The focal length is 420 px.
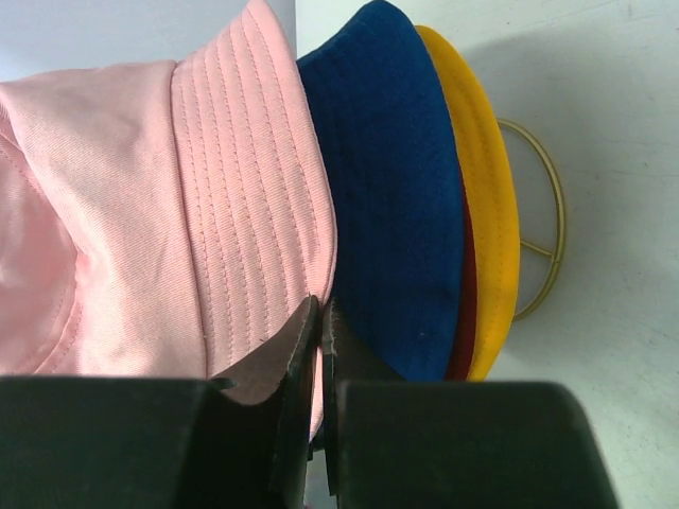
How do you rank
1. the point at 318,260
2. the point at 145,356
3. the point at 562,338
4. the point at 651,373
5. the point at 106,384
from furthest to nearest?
the point at 562,338
the point at 651,373
the point at 145,356
the point at 318,260
the point at 106,384

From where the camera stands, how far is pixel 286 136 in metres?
0.15

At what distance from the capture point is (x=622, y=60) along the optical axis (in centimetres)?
19.4

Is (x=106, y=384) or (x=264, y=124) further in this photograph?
(x=264, y=124)

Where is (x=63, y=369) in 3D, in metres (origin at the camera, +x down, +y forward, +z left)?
(0.052, 0.197, 0.133)

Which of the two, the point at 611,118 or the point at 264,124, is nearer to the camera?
the point at 264,124

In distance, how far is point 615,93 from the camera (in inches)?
7.82

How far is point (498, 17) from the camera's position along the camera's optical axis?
0.865ft

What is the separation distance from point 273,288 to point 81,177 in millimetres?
97

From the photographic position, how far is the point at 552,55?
22.9 centimetres

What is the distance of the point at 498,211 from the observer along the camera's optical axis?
0.15m

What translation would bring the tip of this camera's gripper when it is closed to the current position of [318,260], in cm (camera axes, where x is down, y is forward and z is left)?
(-1.7, 0.1, 0.1)

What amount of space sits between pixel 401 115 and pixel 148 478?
147 mm

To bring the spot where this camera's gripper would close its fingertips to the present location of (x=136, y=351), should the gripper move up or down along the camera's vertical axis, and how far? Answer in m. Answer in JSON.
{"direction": "down", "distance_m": 0.022}

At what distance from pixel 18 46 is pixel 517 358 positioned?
79.2cm

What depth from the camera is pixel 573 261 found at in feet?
0.76

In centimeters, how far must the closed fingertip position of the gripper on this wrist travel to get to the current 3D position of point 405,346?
3.8

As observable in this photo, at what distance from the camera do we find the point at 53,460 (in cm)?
2.9

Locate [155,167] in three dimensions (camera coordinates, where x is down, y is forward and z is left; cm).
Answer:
(-4.0, 17.5, 7.8)

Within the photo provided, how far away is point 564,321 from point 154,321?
0.725 feet

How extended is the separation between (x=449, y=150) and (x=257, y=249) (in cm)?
7.9

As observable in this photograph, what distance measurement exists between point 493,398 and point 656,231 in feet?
0.68

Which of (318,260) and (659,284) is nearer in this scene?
(318,260)

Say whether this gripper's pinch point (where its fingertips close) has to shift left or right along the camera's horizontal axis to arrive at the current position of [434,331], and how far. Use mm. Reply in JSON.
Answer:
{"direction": "right", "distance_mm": 42}

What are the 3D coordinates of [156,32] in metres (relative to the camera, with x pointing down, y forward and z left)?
(-0.373, 0.670, 0.299)

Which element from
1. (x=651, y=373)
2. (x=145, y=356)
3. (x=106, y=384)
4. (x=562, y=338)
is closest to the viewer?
(x=106, y=384)

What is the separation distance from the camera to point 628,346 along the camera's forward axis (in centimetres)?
20.6
